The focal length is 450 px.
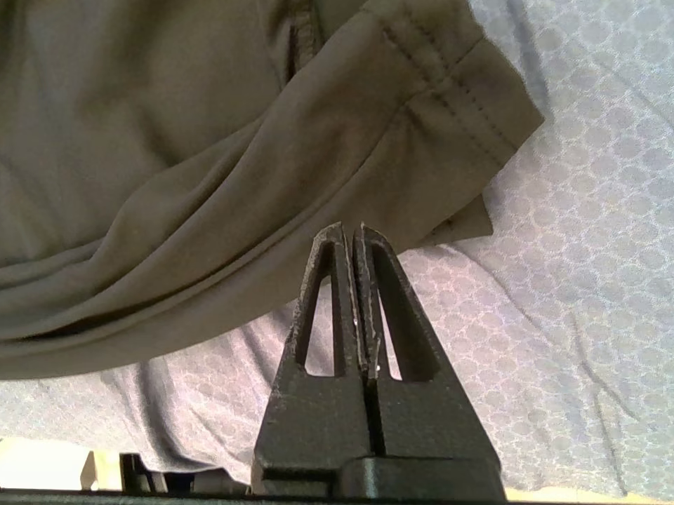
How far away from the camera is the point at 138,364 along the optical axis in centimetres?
21.6

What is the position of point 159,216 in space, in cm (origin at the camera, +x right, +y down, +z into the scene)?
(-6.9, -1.4, 16.9)

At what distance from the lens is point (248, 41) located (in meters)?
0.162

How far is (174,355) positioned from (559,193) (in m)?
0.166

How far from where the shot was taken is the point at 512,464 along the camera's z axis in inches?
7.36

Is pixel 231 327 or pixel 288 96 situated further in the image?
pixel 231 327

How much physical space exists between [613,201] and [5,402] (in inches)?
13.31

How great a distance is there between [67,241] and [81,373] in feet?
0.215

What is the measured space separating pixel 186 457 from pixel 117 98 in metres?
0.199

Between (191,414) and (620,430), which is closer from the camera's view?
(620,430)

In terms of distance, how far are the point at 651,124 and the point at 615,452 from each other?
0.117 m

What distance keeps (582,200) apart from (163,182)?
0.480 ft

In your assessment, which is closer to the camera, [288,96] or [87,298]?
[288,96]

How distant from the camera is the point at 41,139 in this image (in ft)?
0.640

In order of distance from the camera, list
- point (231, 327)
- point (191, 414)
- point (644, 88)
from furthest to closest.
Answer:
point (191, 414), point (231, 327), point (644, 88)

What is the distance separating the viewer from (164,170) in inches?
6.82

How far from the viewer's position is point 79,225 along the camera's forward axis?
198mm

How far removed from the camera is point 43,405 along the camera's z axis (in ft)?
0.847

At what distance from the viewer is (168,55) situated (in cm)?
16.8

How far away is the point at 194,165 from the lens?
167 mm

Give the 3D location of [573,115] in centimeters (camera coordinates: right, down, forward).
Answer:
(7.2, -4.2, 14.2)

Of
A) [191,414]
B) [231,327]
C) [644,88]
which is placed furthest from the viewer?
[191,414]

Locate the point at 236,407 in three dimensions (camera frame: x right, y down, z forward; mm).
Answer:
(-46, 70, 201)
